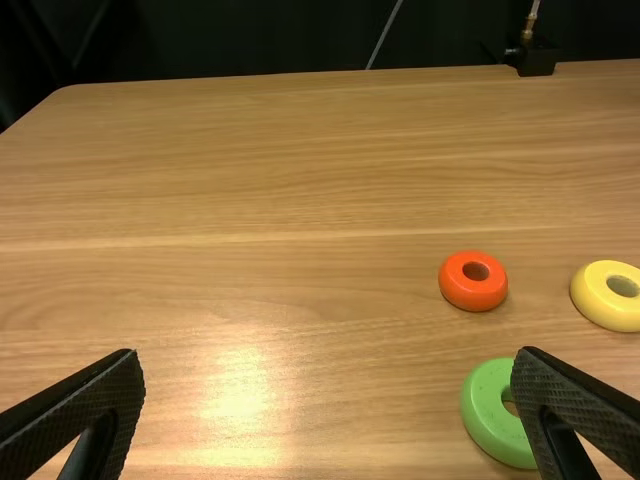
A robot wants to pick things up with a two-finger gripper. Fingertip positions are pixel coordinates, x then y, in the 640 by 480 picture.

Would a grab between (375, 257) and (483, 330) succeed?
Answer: No

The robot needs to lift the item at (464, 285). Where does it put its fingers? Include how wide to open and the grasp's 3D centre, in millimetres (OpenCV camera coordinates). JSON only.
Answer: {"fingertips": [[422, 272], [521, 305]], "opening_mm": 65, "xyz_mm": [98, 34, 260]}

